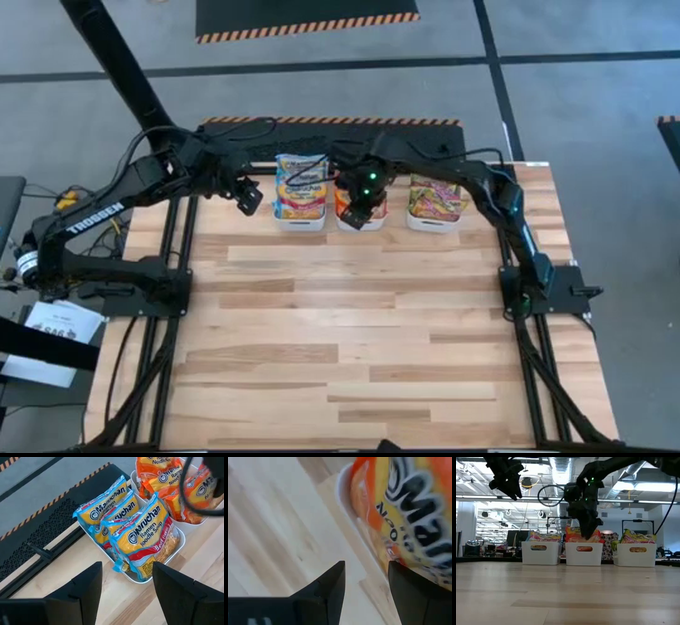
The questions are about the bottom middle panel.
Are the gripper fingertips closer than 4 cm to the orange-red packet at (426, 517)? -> no
